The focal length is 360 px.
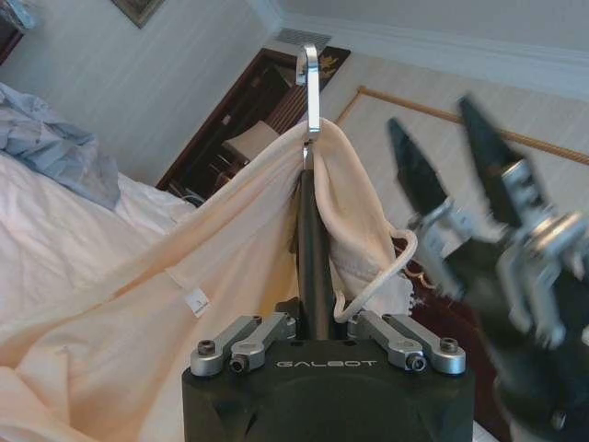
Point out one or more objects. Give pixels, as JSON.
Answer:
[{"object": "clothes hanger", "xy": [314, 97]}]

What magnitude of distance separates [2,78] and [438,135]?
3054mm

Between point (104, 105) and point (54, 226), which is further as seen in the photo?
point (104, 105)

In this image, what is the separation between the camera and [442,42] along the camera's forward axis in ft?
8.021

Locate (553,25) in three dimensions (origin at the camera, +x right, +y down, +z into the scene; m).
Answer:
(1.335, -1.040, 1.874)

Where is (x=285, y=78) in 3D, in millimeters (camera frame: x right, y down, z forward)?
(-110, -1499, 3698)

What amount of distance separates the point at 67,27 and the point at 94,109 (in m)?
0.613

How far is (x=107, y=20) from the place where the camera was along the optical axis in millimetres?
2832

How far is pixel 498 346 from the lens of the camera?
8.41 inches

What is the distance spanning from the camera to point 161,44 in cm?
314.6

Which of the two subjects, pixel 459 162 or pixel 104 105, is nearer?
pixel 459 162

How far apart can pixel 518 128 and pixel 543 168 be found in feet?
0.925

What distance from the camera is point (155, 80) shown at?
324.8 centimetres

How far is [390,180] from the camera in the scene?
2.272 metres

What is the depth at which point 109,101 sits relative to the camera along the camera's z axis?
10.187 feet

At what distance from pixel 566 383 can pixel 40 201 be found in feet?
2.704

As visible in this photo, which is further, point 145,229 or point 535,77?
point 535,77

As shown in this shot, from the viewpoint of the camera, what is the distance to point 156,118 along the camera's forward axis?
3.406 metres
